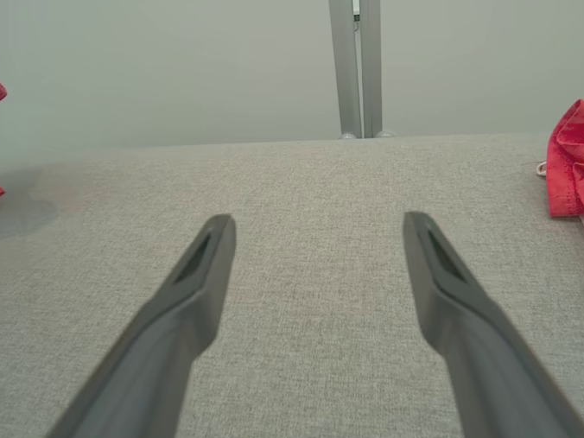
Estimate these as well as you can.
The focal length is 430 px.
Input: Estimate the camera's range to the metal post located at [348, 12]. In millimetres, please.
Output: 642 millimetres.
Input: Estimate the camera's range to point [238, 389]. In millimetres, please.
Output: 220 millimetres.
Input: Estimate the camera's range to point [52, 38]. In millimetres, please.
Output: 752 millimetres.
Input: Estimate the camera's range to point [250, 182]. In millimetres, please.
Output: 385 millimetres.
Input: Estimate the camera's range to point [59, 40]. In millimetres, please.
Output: 752 millimetres.
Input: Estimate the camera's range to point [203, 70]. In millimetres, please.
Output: 739 millimetres.
